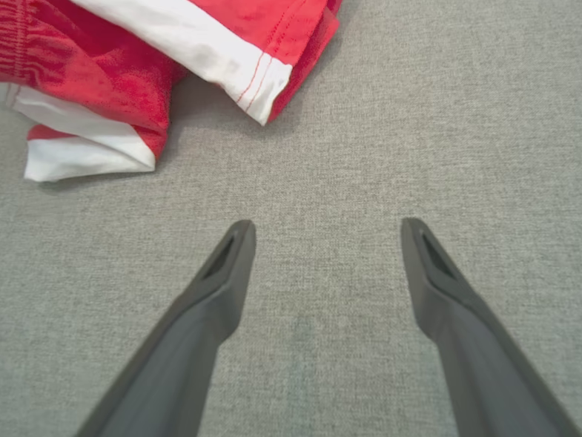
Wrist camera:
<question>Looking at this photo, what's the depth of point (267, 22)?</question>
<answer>19.0 cm</answer>
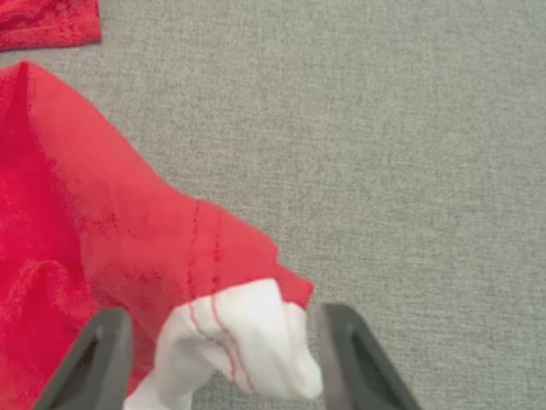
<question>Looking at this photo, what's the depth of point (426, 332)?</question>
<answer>24.7 cm</answer>
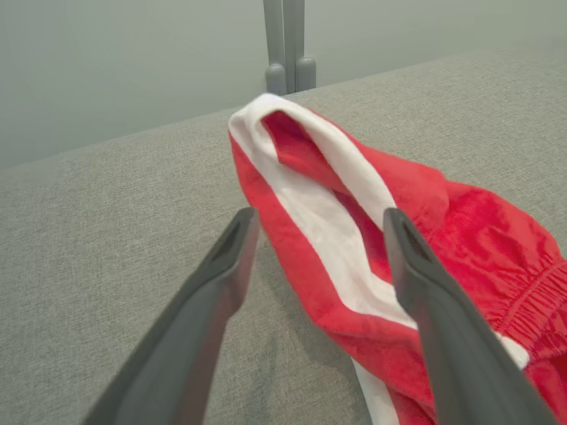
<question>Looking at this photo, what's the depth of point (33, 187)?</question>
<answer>29.0 cm</answer>
